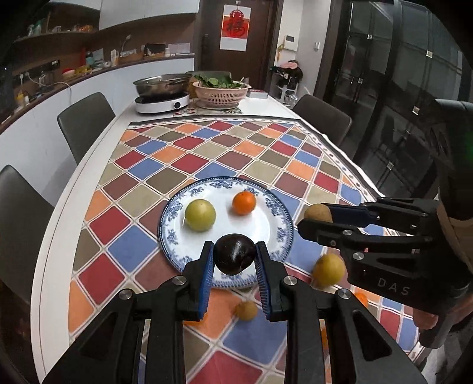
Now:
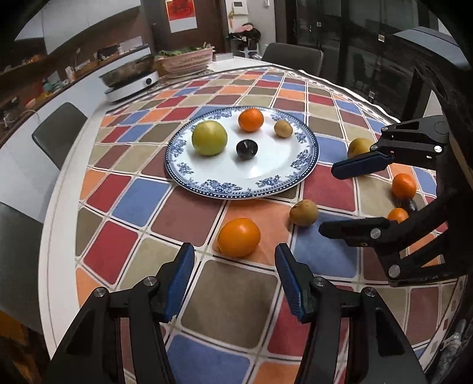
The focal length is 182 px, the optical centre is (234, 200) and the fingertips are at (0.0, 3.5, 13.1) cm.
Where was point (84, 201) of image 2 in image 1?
[87, 223]
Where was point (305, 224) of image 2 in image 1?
[243, 319]
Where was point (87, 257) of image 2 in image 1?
[82, 275]
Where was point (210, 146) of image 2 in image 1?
[198, 224]
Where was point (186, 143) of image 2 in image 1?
[182, 208]
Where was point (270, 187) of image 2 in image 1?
[230, 282]
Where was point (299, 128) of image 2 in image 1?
[284, 224]
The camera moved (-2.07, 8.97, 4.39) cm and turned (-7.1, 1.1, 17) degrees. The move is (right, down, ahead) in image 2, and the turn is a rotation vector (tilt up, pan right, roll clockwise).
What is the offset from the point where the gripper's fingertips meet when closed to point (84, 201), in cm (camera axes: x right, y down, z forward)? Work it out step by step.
In image 1: (87, 223)
Lens distortion: too large to triangulate
Depth by eye ~ 22.3 cm
Right of the camera ~ -24.7 cm
Down from the camera ~ 0.2 cm
From the fingertips = (right, down, depth) - fingertips = (-24.7, 0.2, 22.3) - (0.0, 3.5, 13.1) = (-24.7, -3.3, 9.2) cm
Is that point where the fingertips would close? no
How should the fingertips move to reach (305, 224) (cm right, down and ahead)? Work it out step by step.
In image 1: (243, 319)
Lens distortion: too large to triangulate
Depth by eye ~ 16.1 cm
Right of the camera ~ 6.7 cm
Down from the camera ~ 2.2 cm
From the fingertips = (right, down, depth) - fingertips = (6.7, 2.2, 16.1) - (0.0, 3.5, 13.1) = (6.7, -1.3, 3.0) cm
Is that point where the fingertips would close? no
